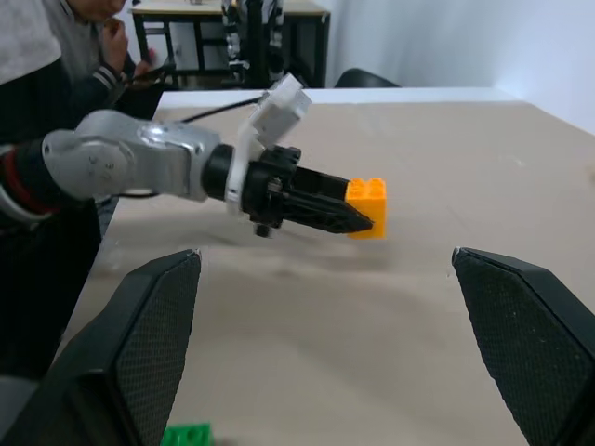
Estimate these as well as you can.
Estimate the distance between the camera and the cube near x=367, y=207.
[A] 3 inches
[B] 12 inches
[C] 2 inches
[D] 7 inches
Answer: B
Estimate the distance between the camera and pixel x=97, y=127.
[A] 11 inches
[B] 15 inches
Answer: A
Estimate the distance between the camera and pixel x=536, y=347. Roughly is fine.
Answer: 3 inches
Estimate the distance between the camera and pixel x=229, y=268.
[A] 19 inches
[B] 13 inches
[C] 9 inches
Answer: B
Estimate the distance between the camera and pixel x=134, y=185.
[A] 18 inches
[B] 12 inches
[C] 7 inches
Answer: B
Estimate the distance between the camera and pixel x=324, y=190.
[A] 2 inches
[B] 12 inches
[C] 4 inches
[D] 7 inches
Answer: B
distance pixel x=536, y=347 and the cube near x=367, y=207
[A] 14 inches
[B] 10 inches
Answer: B
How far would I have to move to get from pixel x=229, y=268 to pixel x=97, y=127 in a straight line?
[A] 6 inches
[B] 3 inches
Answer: A
